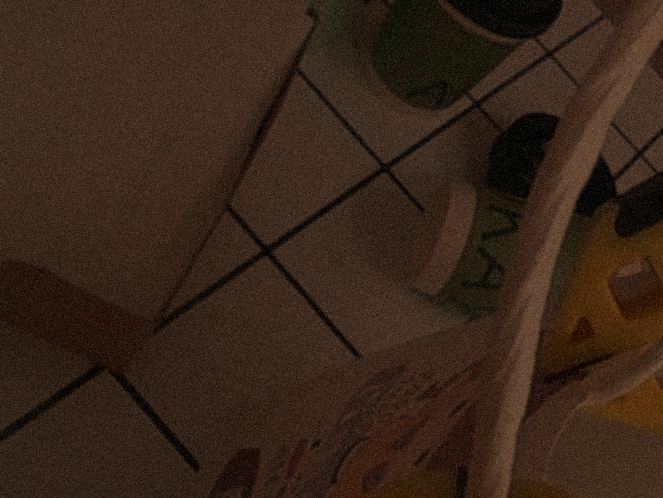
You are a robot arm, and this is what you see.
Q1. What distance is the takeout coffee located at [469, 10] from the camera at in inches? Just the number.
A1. 18.5

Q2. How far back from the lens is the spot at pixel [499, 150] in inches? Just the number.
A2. 21.5

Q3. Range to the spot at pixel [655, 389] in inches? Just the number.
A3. 6.5

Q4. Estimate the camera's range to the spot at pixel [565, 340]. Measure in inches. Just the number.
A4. 6.9

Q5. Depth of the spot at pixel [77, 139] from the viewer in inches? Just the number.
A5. 16.3

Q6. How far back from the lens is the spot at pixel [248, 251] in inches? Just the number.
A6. 18.7

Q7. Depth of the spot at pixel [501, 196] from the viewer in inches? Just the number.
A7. 18.8

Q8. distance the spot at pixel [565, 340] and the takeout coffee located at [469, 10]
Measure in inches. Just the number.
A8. 13.0

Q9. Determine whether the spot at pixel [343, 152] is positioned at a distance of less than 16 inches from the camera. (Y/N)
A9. N

